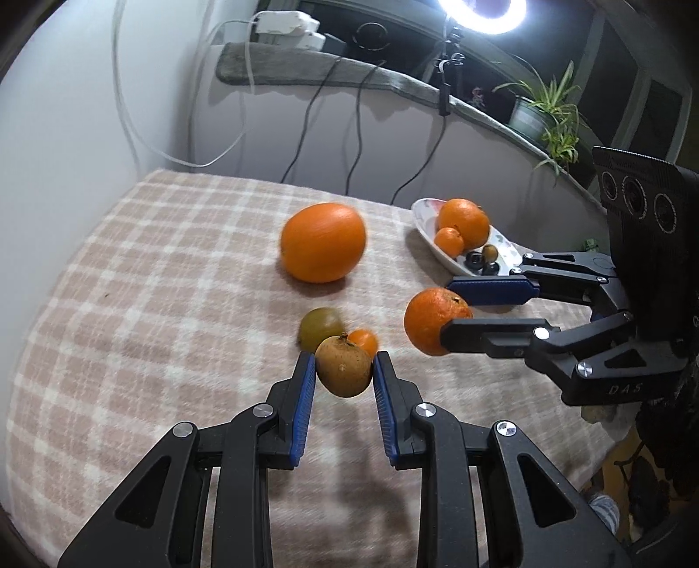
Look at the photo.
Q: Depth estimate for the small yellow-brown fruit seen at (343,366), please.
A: Roughly 4.4 in.
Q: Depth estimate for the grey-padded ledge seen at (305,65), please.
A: Roughly 13.0 in.
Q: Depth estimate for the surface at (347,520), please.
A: Roughly 4.1 in.
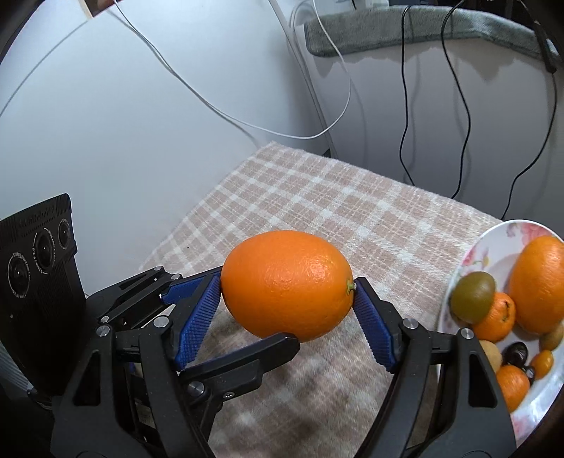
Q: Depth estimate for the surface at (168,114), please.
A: Roughly 10.4 in.
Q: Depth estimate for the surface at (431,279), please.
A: Roughly 5.7 in.
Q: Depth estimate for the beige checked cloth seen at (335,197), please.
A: Roughly 9.5 in.
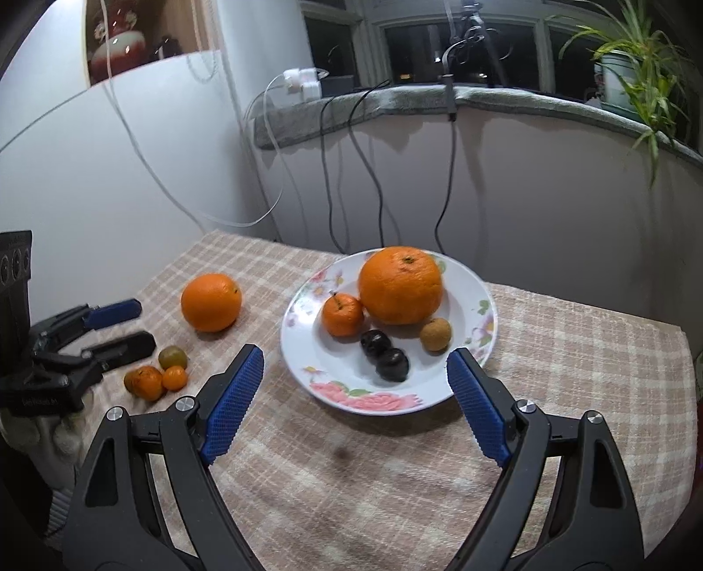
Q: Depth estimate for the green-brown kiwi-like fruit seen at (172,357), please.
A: Roughly 9.0 in.
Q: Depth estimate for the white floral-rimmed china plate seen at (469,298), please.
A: Roughly 8.6 in.
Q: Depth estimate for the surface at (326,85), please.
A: Roughly 15.7 in.
